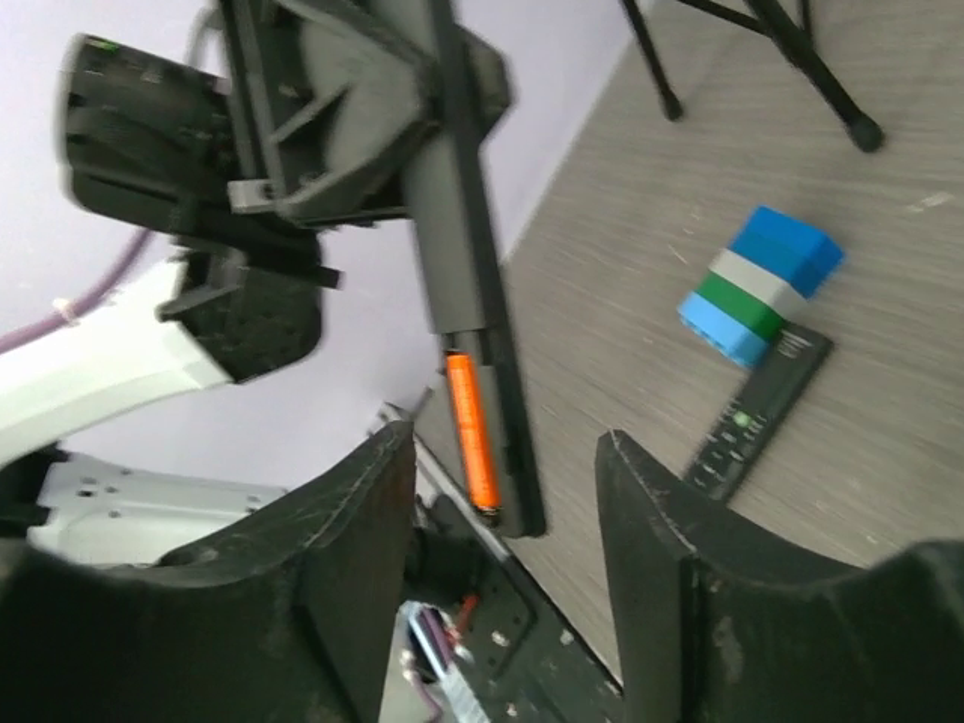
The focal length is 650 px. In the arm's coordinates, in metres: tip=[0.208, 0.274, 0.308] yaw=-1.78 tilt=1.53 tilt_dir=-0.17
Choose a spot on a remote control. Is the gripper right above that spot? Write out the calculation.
Remote control: pixel (755, 413)
Where the gripper would land: (955, 644)
Gap right in the image ≈ -0.062 m
Gap up in the image ≈ 0.150 m
Image right, in the arm's axes = (cos(yaw), sin(yaw)) = (cos(-1.78), sin(-1.78)) = (-0.208, -0.978)
Image up, in the arm's axes = (-sin(yaw), cos(yaw)) = (0.978, -0.208)
Move = gap right × image right + gap up × image up = -0.062 × (-0.208, -0.978) + 0.150 × (0.978, -0.208) = (0.160, 0.029) m
Target = tip + move = (0.208, 0.274) + (0.160, 0.029) = (0.368, 0.303) m
Distance to move = √(0.160² + 0.029²) = 0.163 m
Lined up (within 0.02 m)? 0.163 ≥ 0.02, so no
